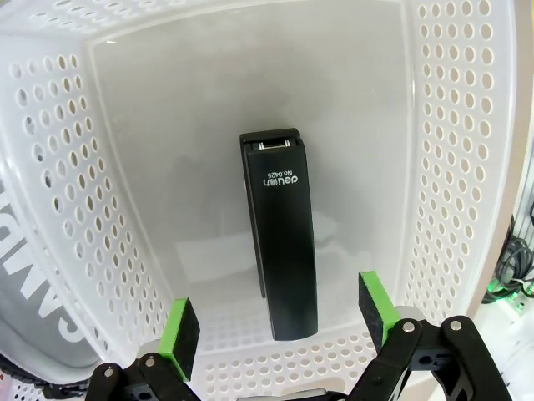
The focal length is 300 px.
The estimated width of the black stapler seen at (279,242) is 1.2 inches.
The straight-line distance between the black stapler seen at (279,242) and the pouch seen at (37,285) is 6.1 inches.
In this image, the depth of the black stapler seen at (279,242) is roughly 5.9 inches.
